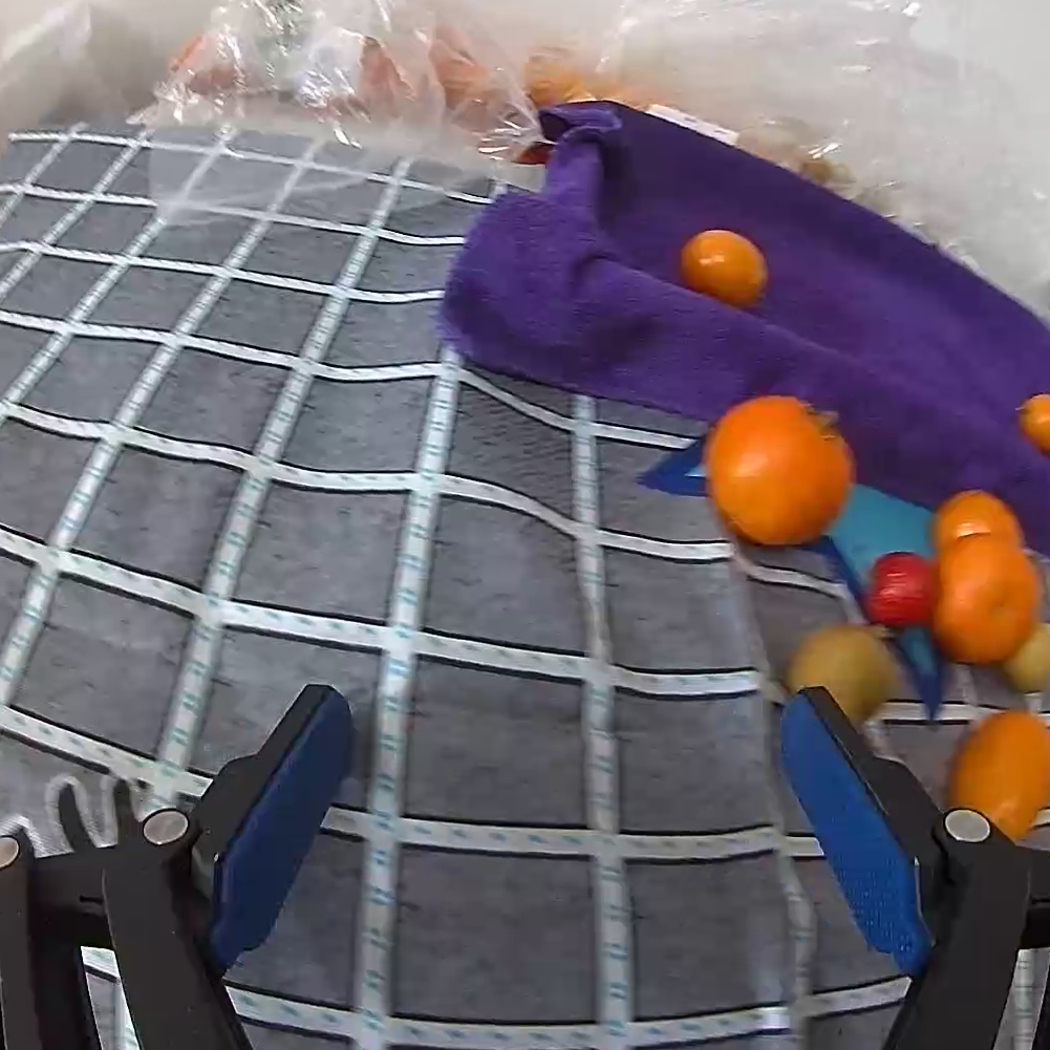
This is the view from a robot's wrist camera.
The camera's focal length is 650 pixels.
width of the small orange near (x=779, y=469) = 42 millimeters
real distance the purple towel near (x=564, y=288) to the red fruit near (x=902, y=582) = 127 millimeters
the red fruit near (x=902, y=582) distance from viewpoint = 167 millimeters
